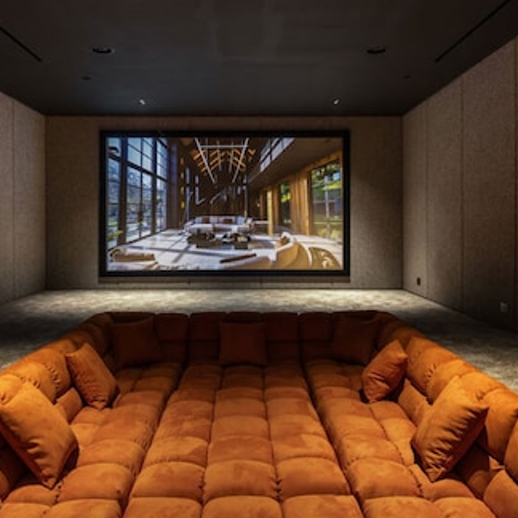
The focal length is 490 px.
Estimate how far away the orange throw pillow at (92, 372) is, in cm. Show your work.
Opposite edges: (75, 350), (109, 407)
True size ≈ 35.4 cm
Size in pixels = √((109 − 75)² + (407 − 350)²) = 66 px
Distance = focal length × true size / size in pixels = 490 × 35.4 / 66 = 262.8 cm
